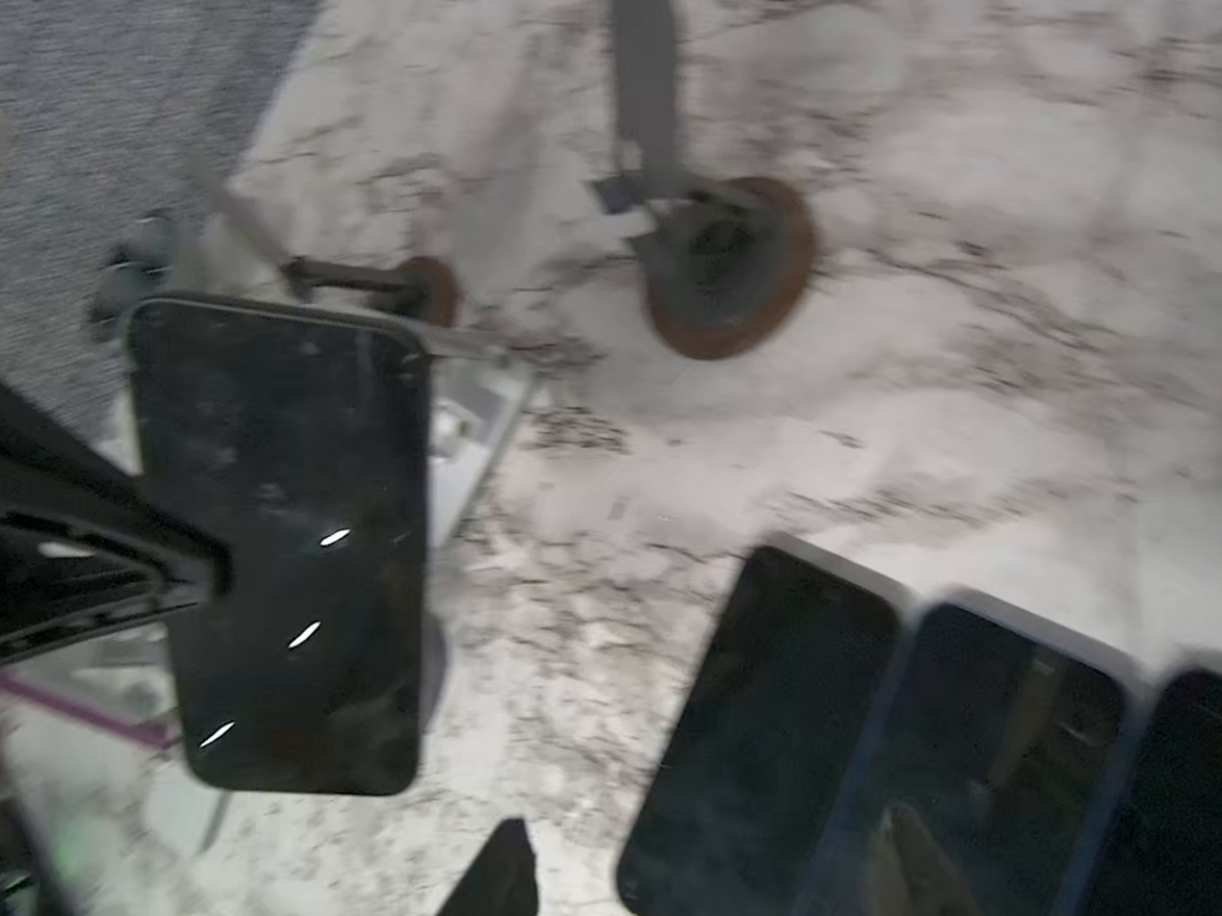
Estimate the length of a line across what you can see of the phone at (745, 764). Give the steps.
True size: about 6.7 cm
Edges: (672, 735), (834, 800)
Size in pixels = sqrt((834 - 672)^2 + (800 - 735)^2) = 175 px
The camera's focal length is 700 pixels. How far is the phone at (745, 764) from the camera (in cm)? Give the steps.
Depth = focal length * true size / size in pixels = 700 * 6.7 / 175 = 26.8 cm
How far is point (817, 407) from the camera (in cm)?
30.8
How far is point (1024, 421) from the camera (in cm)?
26.6
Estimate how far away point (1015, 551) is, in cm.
25.5
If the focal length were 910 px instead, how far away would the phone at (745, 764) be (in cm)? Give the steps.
Depth = focal length * true size / size in pixels = 910 * 6.7 / 175 = 34.8 cm
